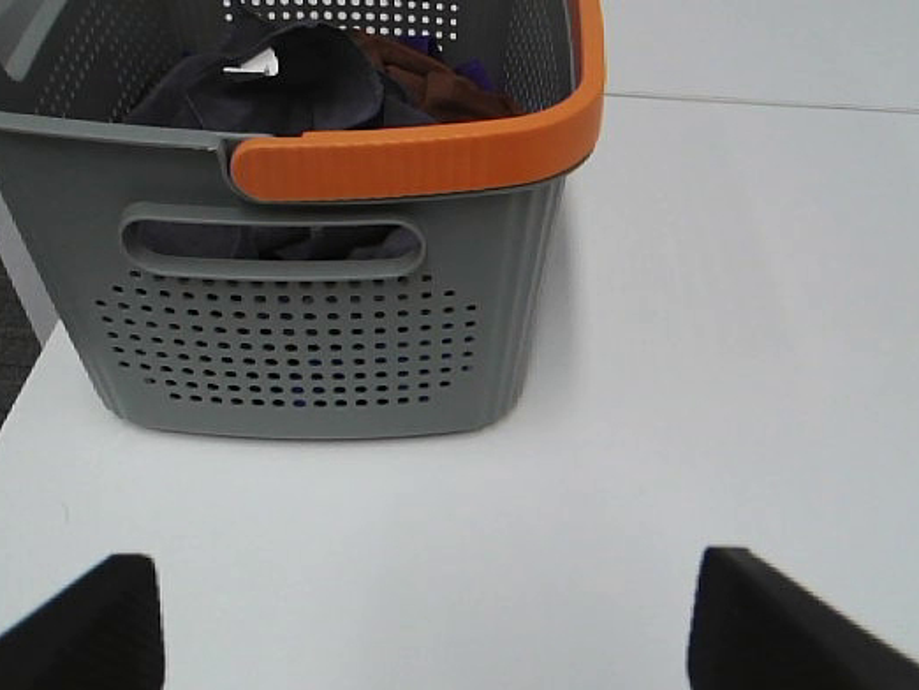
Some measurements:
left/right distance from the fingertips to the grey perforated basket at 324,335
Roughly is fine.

Left by 4 centimeters

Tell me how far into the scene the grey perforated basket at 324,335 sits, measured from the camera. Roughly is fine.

Around 39 centimeters

